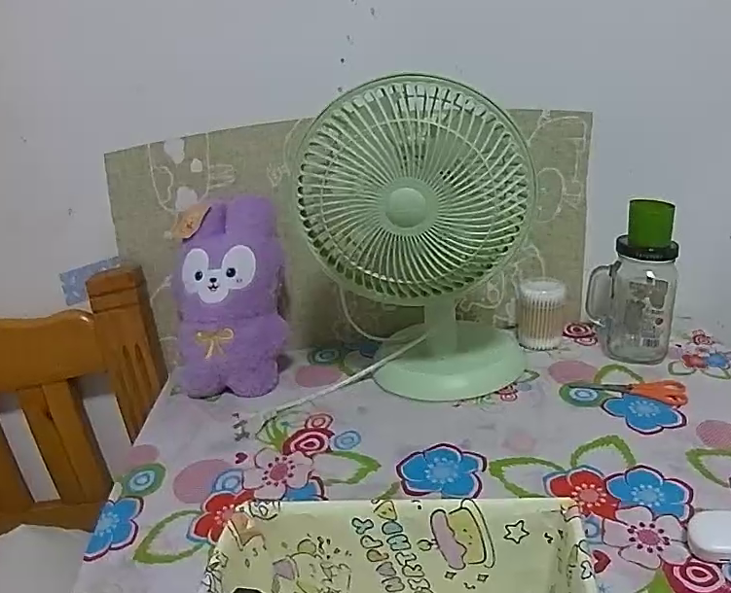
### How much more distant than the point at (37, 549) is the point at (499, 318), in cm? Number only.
23.3

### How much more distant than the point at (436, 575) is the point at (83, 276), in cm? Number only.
41.6

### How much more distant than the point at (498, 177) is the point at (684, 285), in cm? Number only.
26.5

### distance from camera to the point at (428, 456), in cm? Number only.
51.5

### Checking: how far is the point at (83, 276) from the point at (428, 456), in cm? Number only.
51.6

